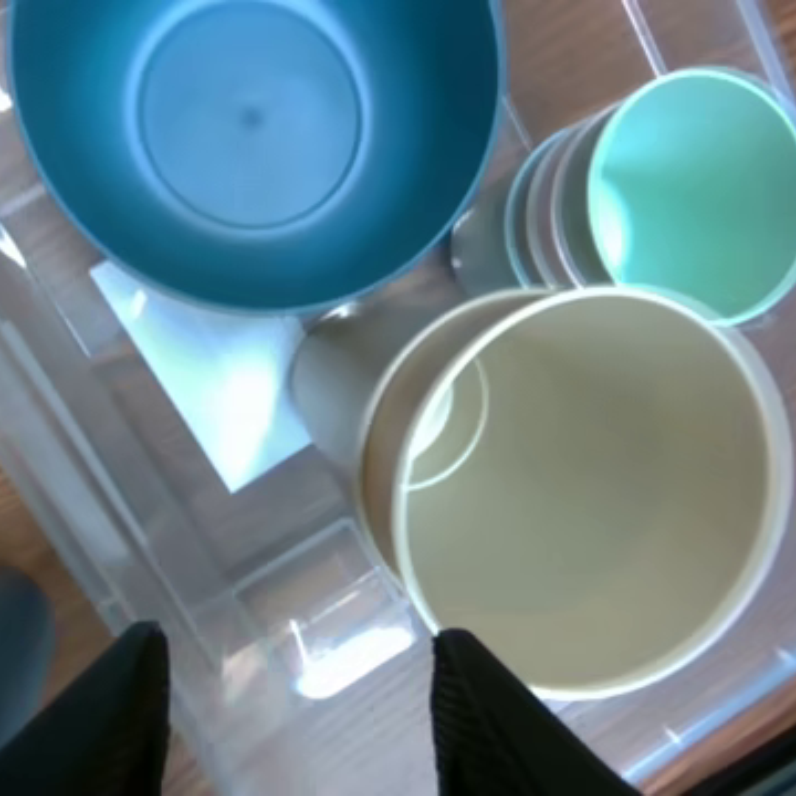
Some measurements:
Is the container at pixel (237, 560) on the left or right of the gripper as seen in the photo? left
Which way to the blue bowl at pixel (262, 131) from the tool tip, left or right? left
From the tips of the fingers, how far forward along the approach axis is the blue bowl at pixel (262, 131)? 256 millimeters
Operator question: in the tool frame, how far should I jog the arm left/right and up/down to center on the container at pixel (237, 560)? left: 34 millimeters, then down: 155 millimeters
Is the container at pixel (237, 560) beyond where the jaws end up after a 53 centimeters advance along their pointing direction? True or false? false
